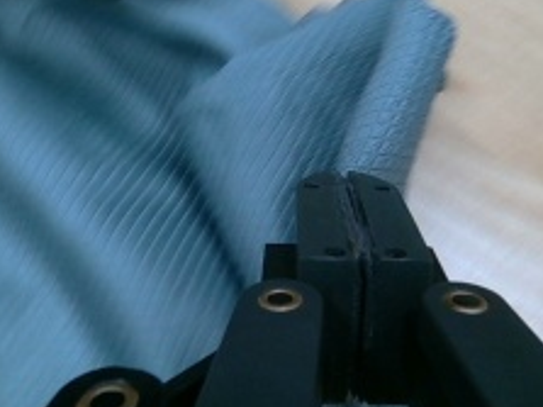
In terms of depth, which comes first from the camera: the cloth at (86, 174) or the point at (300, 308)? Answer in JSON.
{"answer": "point at (300, 308)"}
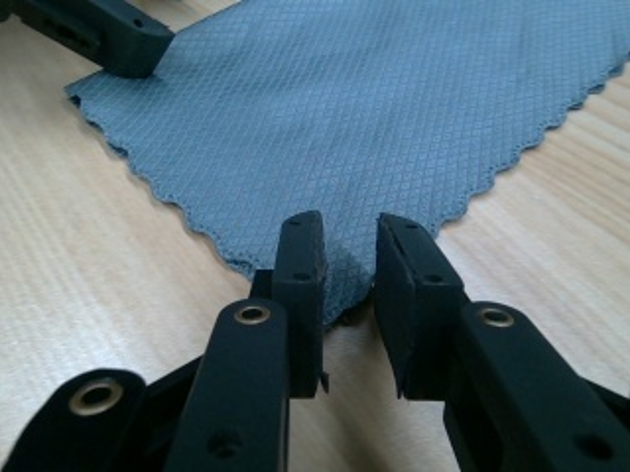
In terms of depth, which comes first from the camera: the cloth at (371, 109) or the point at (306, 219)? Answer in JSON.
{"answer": "point at (306, 219)"}
